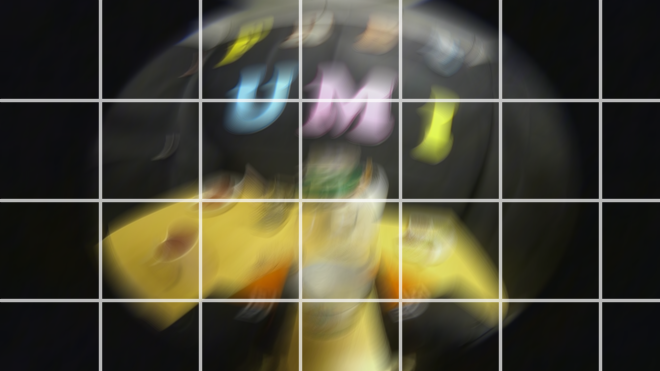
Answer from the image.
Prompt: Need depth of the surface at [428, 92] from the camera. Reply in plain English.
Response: It's 520 mm away.

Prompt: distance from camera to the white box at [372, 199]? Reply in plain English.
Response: It's roughly 322 mm from the lens.

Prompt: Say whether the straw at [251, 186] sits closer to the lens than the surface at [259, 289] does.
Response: No

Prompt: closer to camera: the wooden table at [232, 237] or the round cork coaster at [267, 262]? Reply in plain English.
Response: The round cork coaster is closer to the camera.

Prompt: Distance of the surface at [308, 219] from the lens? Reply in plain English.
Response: I'd say 95 mm.

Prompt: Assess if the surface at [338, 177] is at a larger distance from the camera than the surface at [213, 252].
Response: No

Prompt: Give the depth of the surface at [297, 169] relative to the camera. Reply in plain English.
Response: 689 mm, roughly.

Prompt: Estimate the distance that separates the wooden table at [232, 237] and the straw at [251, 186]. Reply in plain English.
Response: Estimated: 165 mm.

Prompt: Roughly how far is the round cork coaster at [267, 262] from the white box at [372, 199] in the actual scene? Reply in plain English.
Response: ~258 mm

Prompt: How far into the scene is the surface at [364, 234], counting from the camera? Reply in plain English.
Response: Somewhere near 98 mm.

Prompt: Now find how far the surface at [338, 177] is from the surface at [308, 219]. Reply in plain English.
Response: Roughly 32 mm.

